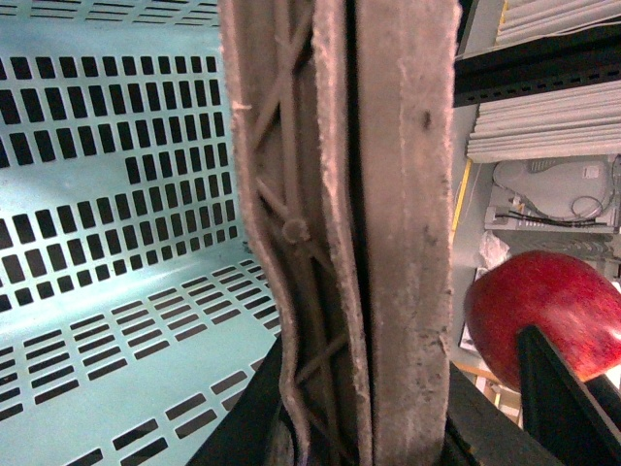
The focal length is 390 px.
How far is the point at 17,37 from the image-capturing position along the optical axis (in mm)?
228

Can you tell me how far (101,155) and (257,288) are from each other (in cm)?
15.0

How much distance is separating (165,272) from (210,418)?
0.156m

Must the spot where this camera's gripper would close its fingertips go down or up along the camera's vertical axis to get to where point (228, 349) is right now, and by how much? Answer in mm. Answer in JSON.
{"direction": "down", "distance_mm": 53}

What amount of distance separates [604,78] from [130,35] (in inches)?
27.26

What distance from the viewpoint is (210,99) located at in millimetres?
314

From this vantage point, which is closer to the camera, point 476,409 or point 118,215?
point 476,409

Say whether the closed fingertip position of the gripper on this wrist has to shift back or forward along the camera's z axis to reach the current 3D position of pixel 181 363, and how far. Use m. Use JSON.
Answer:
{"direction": "forward", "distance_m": 0.146}

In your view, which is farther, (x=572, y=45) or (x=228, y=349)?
(x=572, y=45)

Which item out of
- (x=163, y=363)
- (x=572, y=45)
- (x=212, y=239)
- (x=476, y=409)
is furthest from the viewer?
(x=572, y=45)

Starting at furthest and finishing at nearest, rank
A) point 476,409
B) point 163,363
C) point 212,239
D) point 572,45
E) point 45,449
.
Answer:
1. point 572,45
2. point 212,239
3. point 163,363
4. point 45,449
5. point 476,409

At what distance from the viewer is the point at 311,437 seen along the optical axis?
0.232ft

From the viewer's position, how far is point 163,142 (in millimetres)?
300

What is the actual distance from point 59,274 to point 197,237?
4.25 inches

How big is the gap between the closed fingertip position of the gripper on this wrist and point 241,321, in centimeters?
19.1

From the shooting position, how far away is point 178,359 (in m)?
0.252

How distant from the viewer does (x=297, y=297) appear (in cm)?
7.2

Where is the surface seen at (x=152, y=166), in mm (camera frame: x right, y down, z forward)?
(-123, -55, 301)

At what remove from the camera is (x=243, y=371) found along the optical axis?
24.0 centimetres

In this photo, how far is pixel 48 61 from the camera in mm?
240

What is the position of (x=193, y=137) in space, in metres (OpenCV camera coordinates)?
(-0.095, -0.081, 0.314)

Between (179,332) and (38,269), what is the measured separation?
0.112 m

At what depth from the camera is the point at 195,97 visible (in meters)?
0.307

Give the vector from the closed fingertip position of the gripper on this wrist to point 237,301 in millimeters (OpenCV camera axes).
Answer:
(-65, 28, 196)

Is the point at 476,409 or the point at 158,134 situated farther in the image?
the point at 158,134

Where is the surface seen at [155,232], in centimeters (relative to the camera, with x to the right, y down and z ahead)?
(-12.8, -0.4, 32.1)

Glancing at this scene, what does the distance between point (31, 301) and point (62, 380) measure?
0.073m
